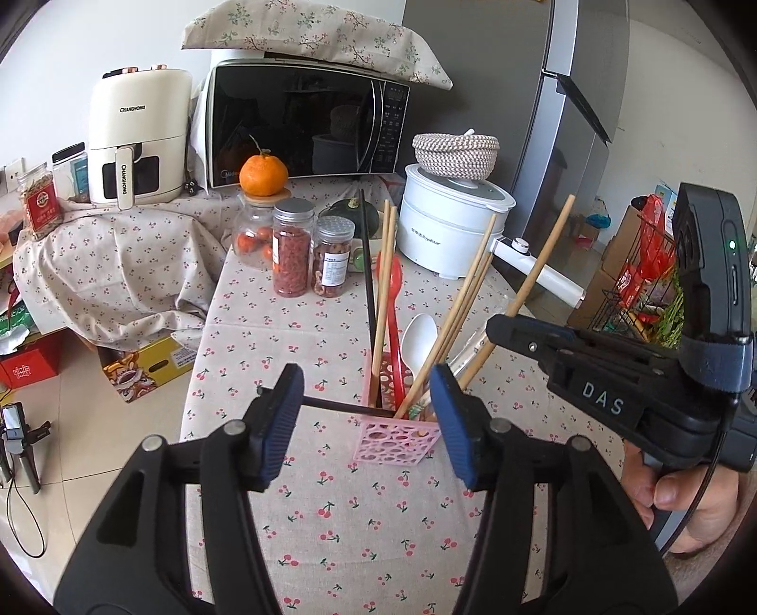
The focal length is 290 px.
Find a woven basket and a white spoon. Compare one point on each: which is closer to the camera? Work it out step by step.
Woven basket: at (455, 154), depth ≈ 46.3 cm
White spoon: at (421, 338), depth ≈ 25.3 cm
Depths: 25.3 < 46.3
Closer to the camera: white spoon
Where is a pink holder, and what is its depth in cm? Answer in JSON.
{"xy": [395, 438], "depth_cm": 22.6}
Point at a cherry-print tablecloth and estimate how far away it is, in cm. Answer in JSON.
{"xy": [331, 516], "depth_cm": 21.2}
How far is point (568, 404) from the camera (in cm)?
34.4
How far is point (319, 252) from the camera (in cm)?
41.5
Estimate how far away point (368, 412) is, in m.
0.199
